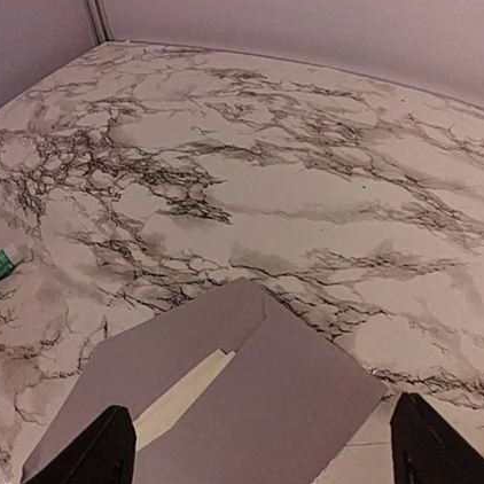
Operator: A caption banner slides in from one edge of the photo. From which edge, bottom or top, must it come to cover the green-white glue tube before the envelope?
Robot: top
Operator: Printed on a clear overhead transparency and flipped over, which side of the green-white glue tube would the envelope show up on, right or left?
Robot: left
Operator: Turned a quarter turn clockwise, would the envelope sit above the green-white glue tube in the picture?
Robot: no
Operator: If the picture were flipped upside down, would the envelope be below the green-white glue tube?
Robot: no
